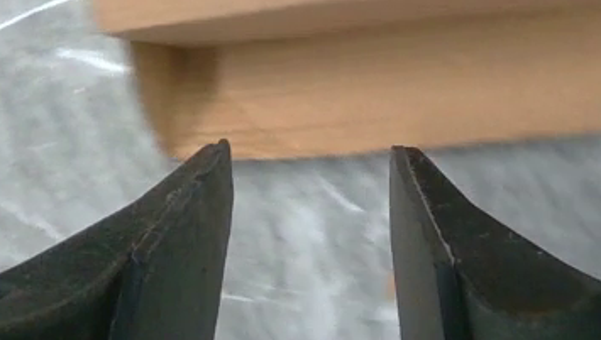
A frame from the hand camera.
Query: Going by depth from the camera, is the spot at column 131, row 56 the nearer one relative to the spot at column 485, row 227?
A. No
B. Yes
Result: A. No
Query: Going by depth from the camera, is the spot at column 410, row 71 the nearer one relative to the spot at column 85, row 288?
A. No
B. Yes
Result: A. No
Query: Going by depth from the camera, is the spot at column 109, row 92 the nearer one relative to the spot at column 468, row 273?
A. No
B. Yes
Result: A. No
Query: What's the range from the camera to the spot at column 412, row 305?
A. 11 centimetres
B. 2 centimetres
C. 5 centimetres
D. 24 centimetres
Result: A. 11 centimetres
Query: How far from the spot at column 109, row 92 is the spot at column 131, row 56?
A. 5 centimetres
B. 9 centimetres
Result: A. 5 centimetres
Query: Not the pixel distance, the real one: how far is the spot at column 412, row 305 from the spot at column 410, row 71?
A. 12 centimetres
B. 4 centimetres
C. 7 centimetres
Result: A. 12 centimetres
